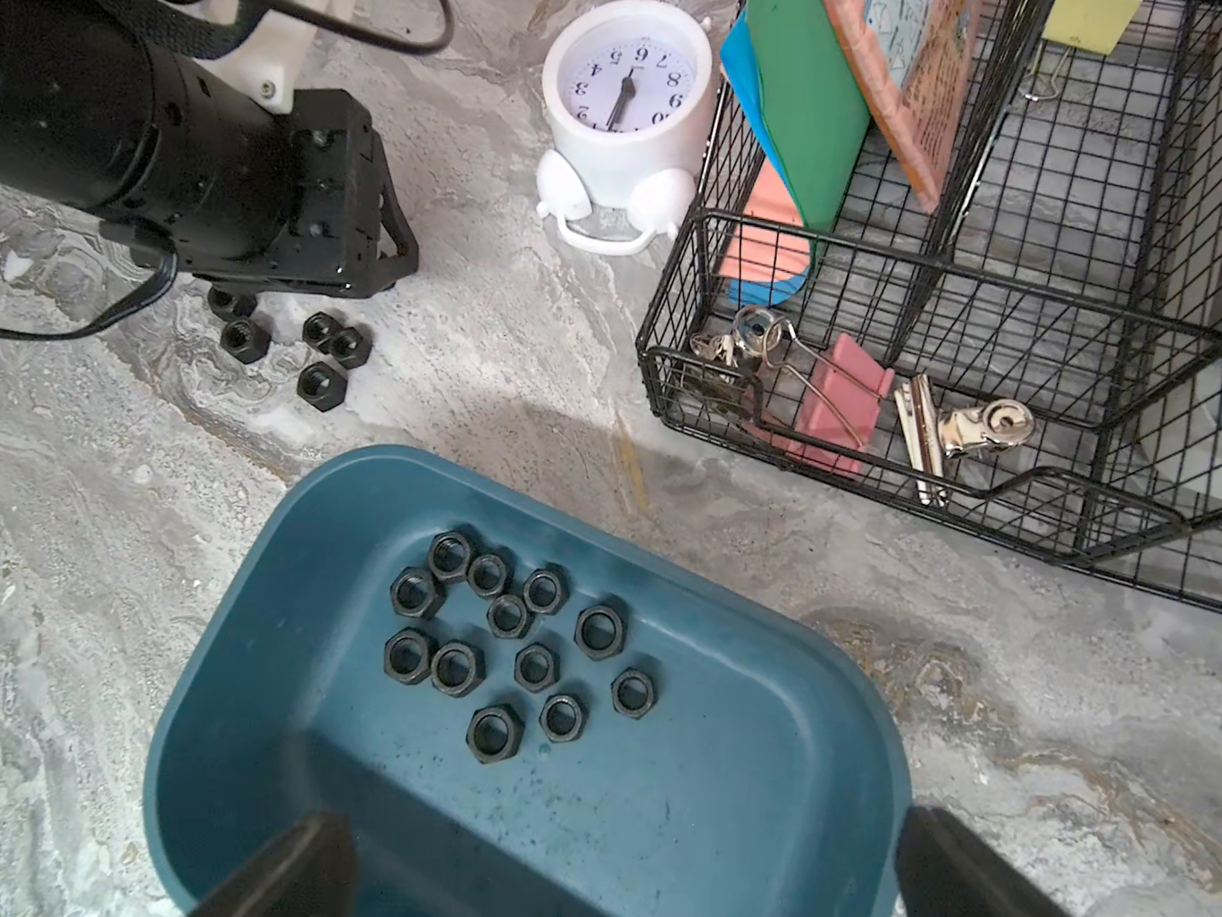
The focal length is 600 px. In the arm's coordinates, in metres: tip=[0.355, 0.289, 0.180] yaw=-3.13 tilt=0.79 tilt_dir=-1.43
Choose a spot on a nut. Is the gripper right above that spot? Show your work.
Nut: pixel (495, 727)
Spot straight below the gripper: (688, 761)
Error right in the image ≈ -0.083 m
Error up in the image ≈ 0.012 m
Image right, in the arm's axes = (cos(yaw), sin(yaw)) = (cos(-3.13), sin(-3.13)) = (-1.000, -0.012)
Image up, in the arm's axes = (-sin(yaw), cos(yaw)) = (0.012, -1.000)
Move = error right * image right + error up * image up = -0.083 * (-1.000, -0.012) + 0.012 * (0.012, -1.000) = (0.083, -0.011) m
New position = tip + move = (0.355, 0.289) + (0.083, -0.011) = (0.438, 0.278) m
Length of the move = sqrt(0.083^2 + (-0.011)^2) = 0.084 m
Lined up (within 0.02 m)? 0.084 >= 0.02, so no
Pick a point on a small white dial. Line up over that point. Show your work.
Small white dial: pixel (625, 87)
Spot straight below the gripper: (688, 761)
Error right in the image ≈ -0.023 m
Error up in the image ≈ 0.305 m
Image right, in the arm's axes = (cos(yaw), sin(yaw)) = (cos(-3.13), sin(-3.13)) = (-1.000, -0.012)
Image up, in the arm's axes = (-sin(yaw), cos(yaw)) = (0.012, -1.000)
Move = error right * image right + error up * image up = -0.023 * (-1.000, -0.012) + 0.305 * (0.012, -1.000) = (0.027, -0.305) m
New position = tip + move = (0.355, 0.289) + (0.027, -0.305) = (0.382, -0.016) m
Length of the move = sqrt(0.027^2 + (-0.305)^2) = 0.306 m
Lined up before moving (within 0.02 m)? 0.306 >= 0.02, so no
